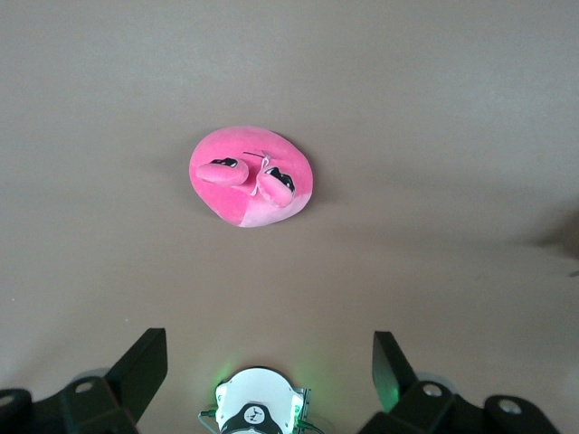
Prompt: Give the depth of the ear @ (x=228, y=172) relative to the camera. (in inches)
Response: 16.3 inches

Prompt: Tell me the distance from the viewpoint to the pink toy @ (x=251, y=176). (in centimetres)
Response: 45.2 centimetres

